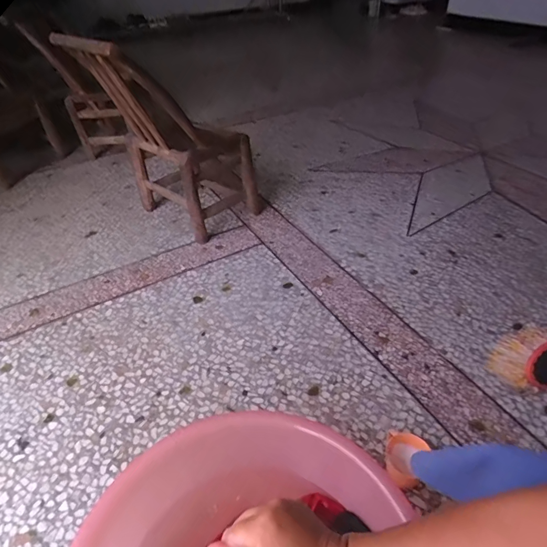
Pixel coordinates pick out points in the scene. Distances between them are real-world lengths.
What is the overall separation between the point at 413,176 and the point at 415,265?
0.56m

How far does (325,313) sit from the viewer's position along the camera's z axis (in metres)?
1.11

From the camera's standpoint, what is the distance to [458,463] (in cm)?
45.2

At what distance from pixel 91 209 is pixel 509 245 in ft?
5.13

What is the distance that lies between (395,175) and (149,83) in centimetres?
107.0

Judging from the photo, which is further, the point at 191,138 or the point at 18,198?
the point at 18,198

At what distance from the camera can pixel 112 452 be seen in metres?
0.83

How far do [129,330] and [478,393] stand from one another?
0.89m

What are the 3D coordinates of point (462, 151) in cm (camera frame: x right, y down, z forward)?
(81.1, -52.5, 171.9)

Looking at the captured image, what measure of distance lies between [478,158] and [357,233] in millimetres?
729

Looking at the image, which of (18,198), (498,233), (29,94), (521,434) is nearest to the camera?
(521,434)

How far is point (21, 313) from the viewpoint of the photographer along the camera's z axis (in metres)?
1.18

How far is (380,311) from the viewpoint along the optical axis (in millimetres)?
1106

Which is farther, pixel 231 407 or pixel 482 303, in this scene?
pixel 482 303

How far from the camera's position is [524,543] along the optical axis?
10.76 inches

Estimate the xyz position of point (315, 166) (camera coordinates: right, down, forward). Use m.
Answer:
(0.188, -0.476, 1.782)

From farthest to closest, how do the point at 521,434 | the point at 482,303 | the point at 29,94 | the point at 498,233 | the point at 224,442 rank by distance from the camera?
1. the point at 29,94
2. the point at 498,233
3. the point at 482,303
4. the point at 521,434
5. the point at 224,442

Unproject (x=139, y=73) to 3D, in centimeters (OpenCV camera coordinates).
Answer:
(-35.0, -52.3, 104.8)

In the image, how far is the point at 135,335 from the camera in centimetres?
108.5

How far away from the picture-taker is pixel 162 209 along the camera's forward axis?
1.62 meters

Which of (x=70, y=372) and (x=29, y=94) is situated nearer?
(x=70, y=372)

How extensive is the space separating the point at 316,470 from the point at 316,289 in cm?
58.5

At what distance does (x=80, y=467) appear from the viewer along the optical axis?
2.663 ft
